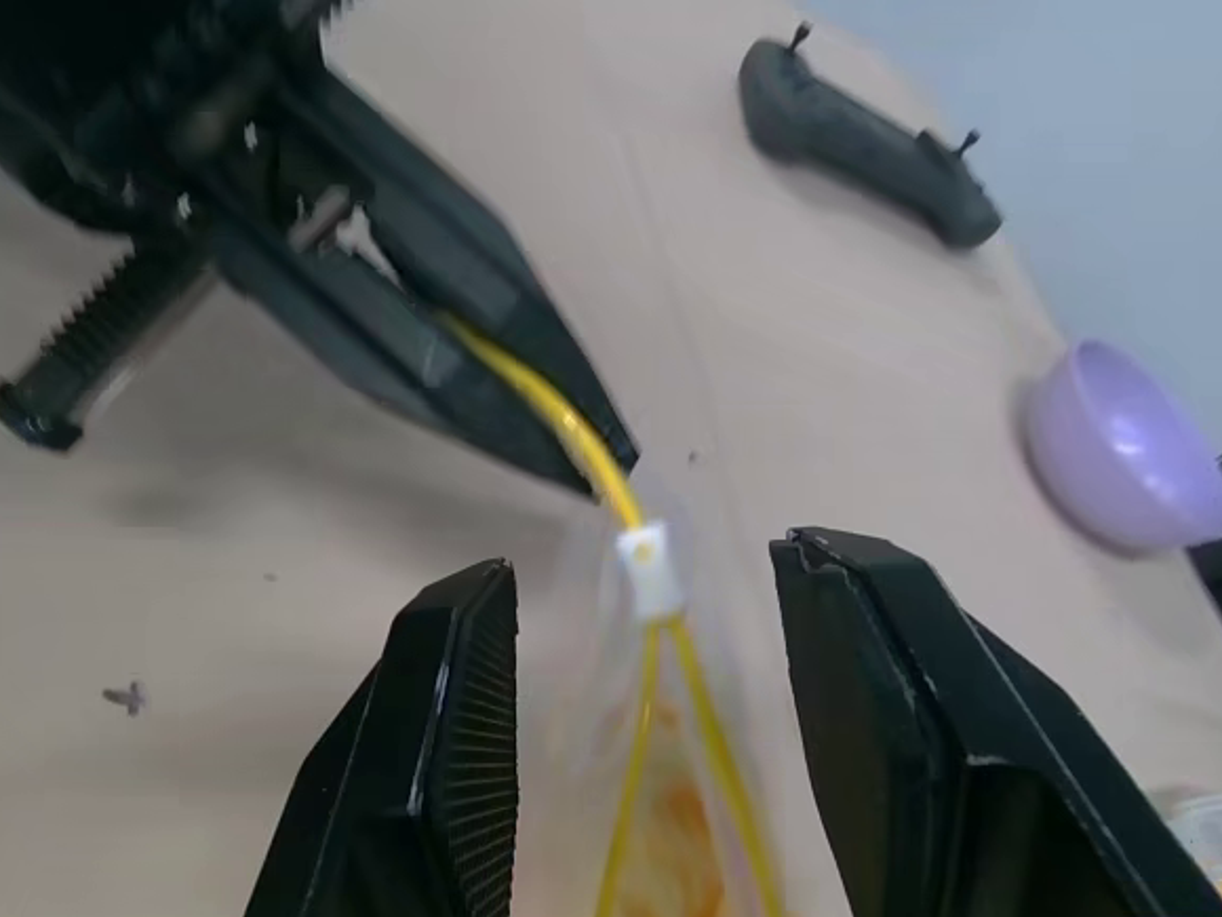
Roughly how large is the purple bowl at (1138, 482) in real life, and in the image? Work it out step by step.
Real size ~ 11.8 cm
Endpoints: (1047, 372), (1189, 544)
Apparent size = sqrt((1189 - 1047)**2 + (544 - 372)**2) = 223 px
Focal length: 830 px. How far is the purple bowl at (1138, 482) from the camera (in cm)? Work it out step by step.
Depth = focal length * real size / apparent size = 830 * 11.8 / 223 = 43.9 cm
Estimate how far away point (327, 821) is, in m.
0.062
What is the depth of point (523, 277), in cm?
13.4
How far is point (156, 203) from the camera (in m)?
0.128
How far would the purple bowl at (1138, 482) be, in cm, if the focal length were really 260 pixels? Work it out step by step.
Depth = focal length * real size / apparent size = 260 * 11.8 / 223 = 13.8 cm
